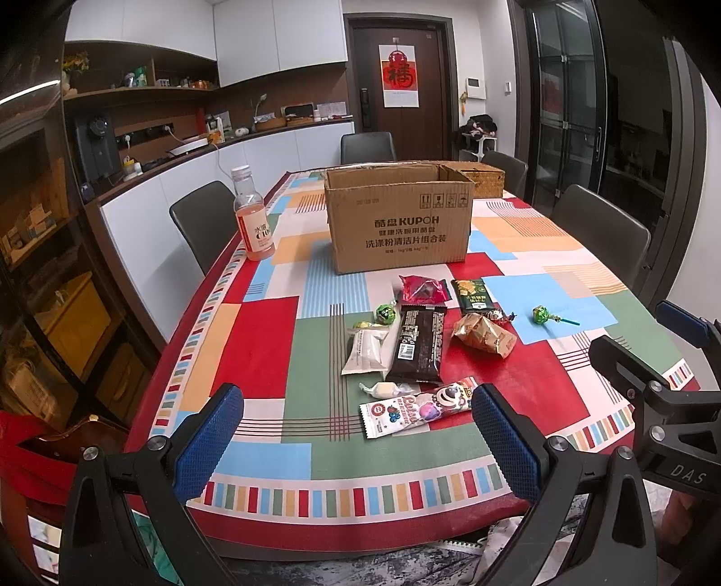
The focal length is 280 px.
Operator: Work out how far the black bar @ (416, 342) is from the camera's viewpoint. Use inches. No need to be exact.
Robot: about 12 inches
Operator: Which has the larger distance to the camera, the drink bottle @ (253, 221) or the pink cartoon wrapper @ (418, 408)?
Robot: the drink bottle
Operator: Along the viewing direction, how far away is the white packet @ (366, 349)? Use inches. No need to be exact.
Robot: about 12 inches
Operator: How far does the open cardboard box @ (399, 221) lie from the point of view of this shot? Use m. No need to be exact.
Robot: about 0.41 meters
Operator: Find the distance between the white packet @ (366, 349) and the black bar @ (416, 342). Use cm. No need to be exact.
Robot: about 6 centimeters
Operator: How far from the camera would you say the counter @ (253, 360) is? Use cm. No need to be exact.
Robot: about 33 centimeters
